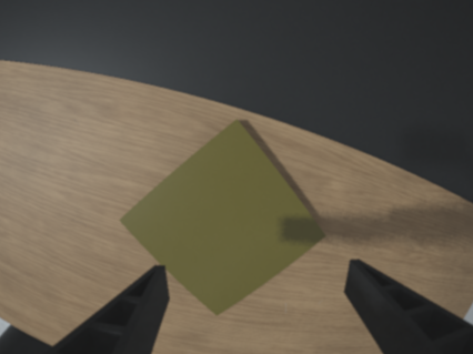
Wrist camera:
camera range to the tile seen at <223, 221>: 16.2 centimetres
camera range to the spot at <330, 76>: 16.2 centimetres
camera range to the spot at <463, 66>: 16.9 centimetres
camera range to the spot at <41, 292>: 16.8 centimetres
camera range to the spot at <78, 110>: 15.0 centimetres
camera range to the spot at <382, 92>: 16.7 centimetres
